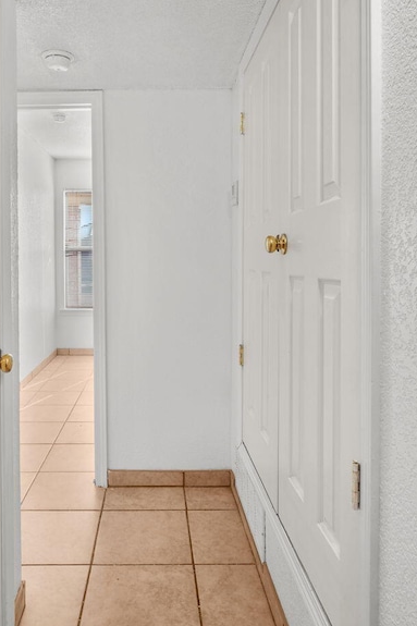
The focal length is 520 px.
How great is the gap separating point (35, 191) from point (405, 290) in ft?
17.0

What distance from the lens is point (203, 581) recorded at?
2.08m

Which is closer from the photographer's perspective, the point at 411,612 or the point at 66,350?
the point at 411,612

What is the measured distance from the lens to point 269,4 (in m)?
1.74

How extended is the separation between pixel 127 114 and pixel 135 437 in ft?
5.69

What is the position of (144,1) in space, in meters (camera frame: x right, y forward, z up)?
(-0.22, 1.74, 1.09)

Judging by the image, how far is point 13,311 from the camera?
1.65 meters

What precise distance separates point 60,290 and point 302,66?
18.7ft

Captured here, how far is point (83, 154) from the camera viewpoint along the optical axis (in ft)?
19.9

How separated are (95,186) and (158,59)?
2.39 ft

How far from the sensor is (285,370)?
169cm

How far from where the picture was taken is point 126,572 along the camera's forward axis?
2.12m

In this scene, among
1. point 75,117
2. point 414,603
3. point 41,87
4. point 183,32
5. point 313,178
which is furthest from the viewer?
point 75,117

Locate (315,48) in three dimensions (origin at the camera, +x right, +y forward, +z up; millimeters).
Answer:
(262, 1279, 656)

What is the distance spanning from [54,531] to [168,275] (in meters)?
1.34

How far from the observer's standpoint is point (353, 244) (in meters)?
1.08

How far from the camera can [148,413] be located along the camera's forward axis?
287 cm

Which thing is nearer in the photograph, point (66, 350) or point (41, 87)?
point (41, 87)

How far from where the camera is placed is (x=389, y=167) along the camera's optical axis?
3.08 feet

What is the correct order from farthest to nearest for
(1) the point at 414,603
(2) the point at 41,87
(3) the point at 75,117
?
(3) the point at 75,117, (2) the point at 41,87, (1) the point at 414,603

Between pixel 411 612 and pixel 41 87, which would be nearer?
pixel 411 612

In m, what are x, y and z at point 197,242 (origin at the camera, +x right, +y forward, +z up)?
(-0.06, 2.81, 0.39)

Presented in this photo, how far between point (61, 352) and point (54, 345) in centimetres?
13
